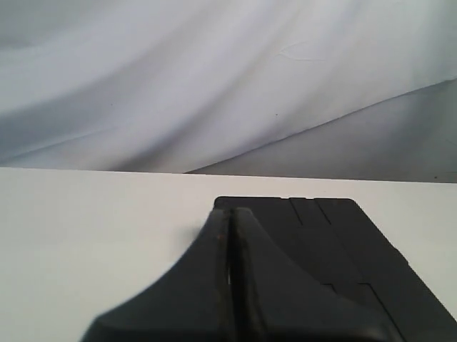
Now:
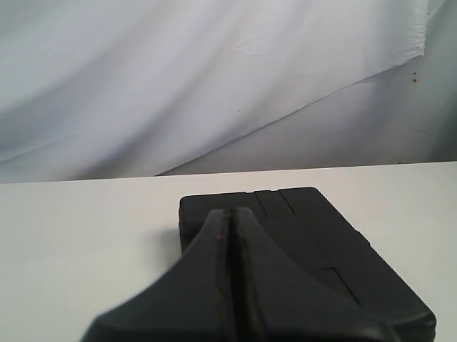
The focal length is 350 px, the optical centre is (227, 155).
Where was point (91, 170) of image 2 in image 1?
[127, 162]
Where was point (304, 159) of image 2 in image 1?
[339, 169]
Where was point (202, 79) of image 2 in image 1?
[243, 80]
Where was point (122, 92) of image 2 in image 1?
[164, 89]
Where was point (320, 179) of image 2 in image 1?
[358, 192]
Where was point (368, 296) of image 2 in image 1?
[404, 318]
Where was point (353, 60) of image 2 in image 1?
[401, 71]
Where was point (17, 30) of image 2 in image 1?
[71, 22]
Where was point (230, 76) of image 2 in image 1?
[271, 79]
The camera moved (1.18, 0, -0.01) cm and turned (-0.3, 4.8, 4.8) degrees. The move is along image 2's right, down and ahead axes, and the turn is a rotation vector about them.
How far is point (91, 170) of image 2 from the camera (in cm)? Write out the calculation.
In image 1: (127, 162)
Lens distortion: small
Corrected for the turn = (127, 162) rotated by (0.3, -4.8, -4.8) degrees = (95, 170)
Parallax in x = 95 - 91 = 4 px, too small to triangulate
Depth by eye ~ 88.3 cm
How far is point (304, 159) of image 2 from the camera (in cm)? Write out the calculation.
In image 1: (339, 169)
Lens distortion: small
Corrected for the turn = (339, 169) rotated by (0.3, -4.8, -4.8) degrees = (308, 159)
Parallax in x = 308 - 304 = 4 px, too small to triangulate
Depth by eye ~ 102.2 cm
